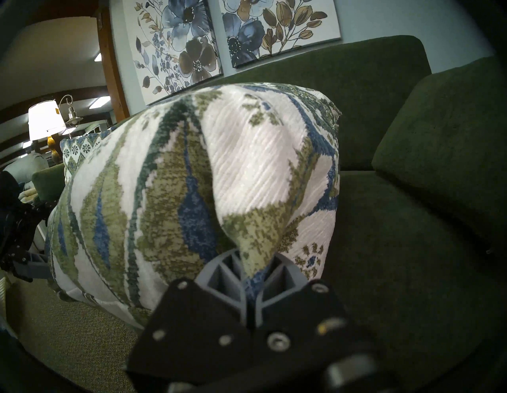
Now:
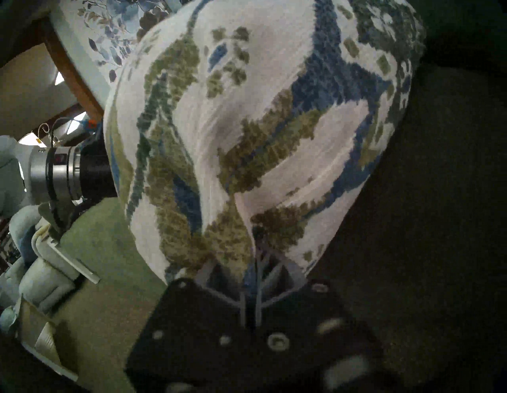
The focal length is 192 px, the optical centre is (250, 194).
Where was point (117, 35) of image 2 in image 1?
[162, 47]
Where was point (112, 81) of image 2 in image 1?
[144, 86]
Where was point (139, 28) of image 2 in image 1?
[184, 50]
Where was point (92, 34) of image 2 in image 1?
[141, 35]
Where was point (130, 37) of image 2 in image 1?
[173, 54]
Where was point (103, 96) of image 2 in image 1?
[132, 95]
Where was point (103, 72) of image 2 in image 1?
[139, 76]
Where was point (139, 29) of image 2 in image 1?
[183, 50]
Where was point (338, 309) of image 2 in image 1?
on the gripper
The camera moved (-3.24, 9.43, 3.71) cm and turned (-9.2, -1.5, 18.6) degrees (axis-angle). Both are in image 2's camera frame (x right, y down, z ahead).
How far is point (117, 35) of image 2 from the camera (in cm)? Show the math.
Same point in image 1: (162, 47)
Lens distortion: too large to triangulate
Estimated depth ≈ 103.0 cm
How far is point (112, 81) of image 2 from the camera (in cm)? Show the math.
Same point in image 1: (144, 86)
Lens distortion: too large to triangulate
Estimated depth ≈ 129.8 cm
